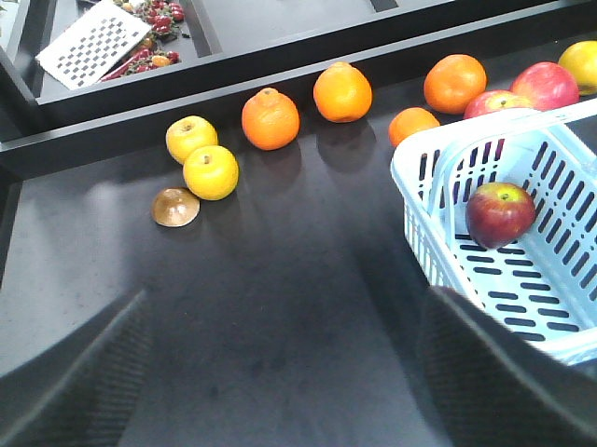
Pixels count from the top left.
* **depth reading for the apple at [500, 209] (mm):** 538
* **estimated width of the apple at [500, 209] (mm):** 79
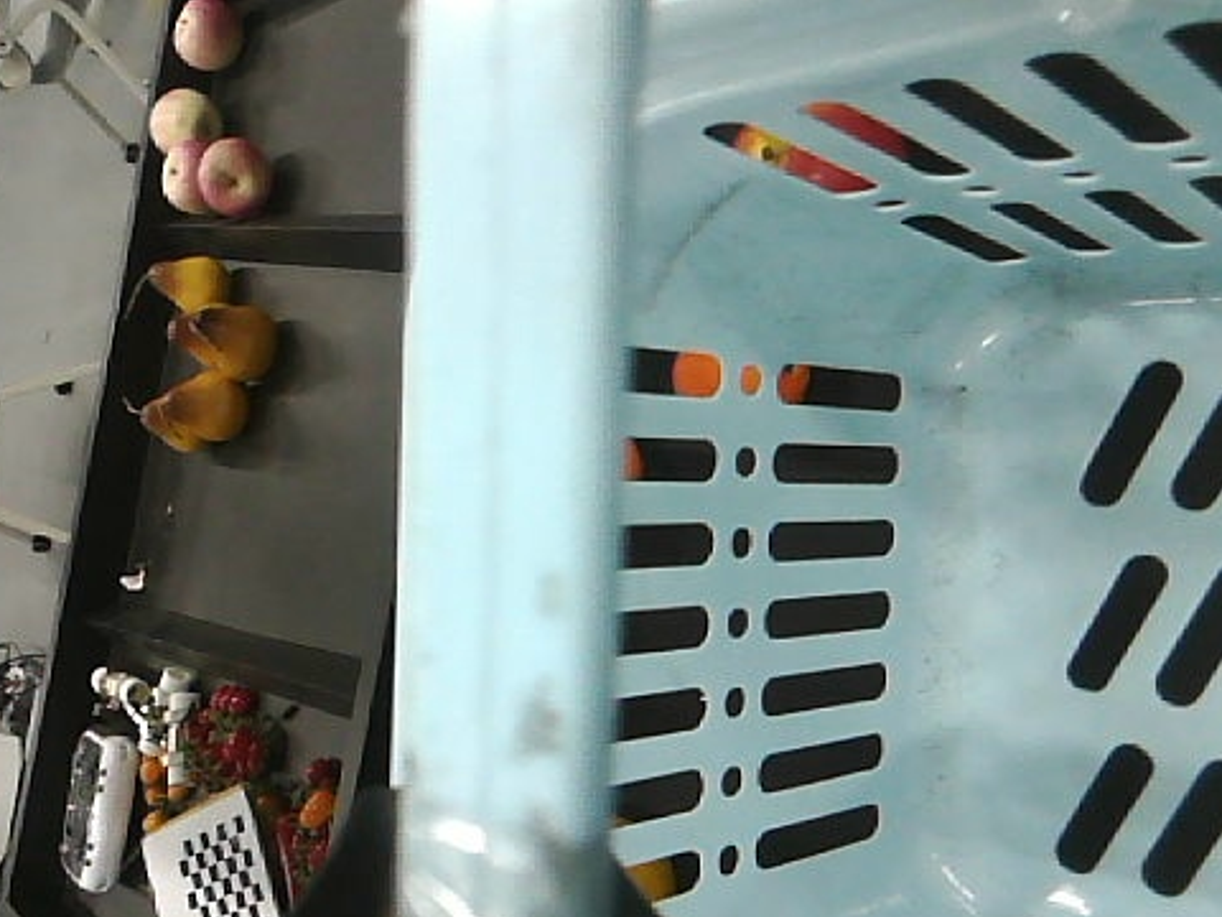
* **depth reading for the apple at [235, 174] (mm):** 1294
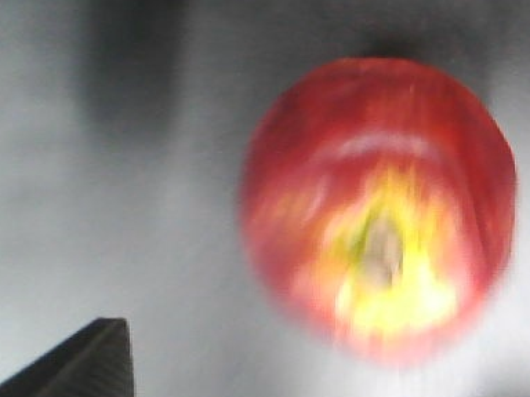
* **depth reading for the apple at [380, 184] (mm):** 141
